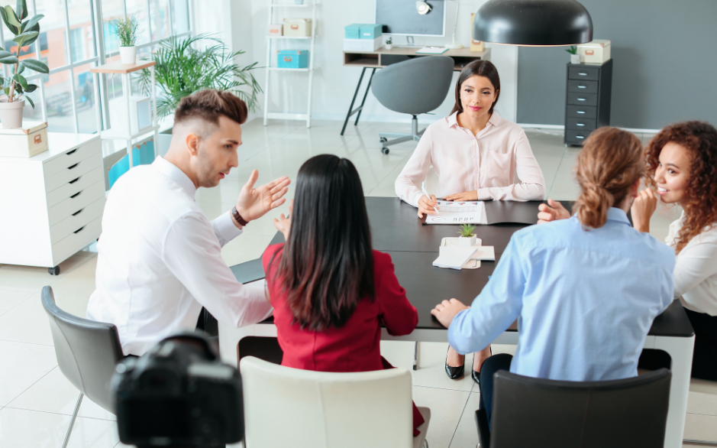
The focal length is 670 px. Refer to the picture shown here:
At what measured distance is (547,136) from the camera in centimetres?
680

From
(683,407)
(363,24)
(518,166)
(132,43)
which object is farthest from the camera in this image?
(363,24)

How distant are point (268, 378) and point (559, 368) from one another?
2.12 feet

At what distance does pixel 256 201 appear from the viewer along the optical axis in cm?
227

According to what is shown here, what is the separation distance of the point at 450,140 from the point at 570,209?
65 centimetres

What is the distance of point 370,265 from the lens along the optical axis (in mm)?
1542

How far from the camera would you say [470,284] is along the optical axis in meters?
1.96

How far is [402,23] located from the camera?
23.1ft

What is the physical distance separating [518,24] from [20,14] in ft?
8.99

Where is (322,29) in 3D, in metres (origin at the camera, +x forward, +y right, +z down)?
(7.41, -0.40, -2.15)

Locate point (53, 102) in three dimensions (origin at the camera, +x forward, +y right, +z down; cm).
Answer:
(502, -229, -91)

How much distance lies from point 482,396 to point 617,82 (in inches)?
223

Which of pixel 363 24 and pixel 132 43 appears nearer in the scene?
pixel 132 43

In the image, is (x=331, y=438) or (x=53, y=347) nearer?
(x=331, y=438)

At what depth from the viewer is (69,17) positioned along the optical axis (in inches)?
201

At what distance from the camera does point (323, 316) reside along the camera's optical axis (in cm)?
153

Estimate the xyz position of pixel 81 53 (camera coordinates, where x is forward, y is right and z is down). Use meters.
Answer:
(5.25, -2.17, -1.34)

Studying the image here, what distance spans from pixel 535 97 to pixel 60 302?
5215mm

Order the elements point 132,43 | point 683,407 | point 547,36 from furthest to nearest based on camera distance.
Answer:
point 132,43 > point 547,36 > point 683,407

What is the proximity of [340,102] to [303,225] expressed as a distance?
6.29 meters

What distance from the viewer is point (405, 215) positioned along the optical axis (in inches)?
102

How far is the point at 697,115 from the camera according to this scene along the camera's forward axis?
655 centimetres

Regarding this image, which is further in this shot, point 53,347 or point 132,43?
point 132,43
